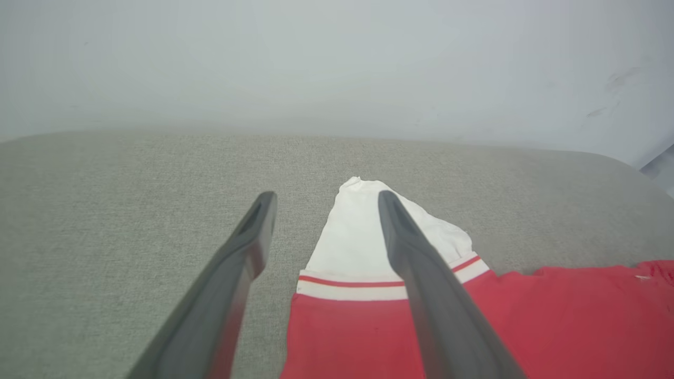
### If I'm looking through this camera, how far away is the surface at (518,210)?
31.7 cm

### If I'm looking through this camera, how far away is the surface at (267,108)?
46.1 cm

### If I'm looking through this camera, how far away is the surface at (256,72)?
41.6 cm

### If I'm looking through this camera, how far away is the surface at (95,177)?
25.1 cm

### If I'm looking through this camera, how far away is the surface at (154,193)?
24.7 cm

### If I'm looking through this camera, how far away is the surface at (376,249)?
23.7 cm

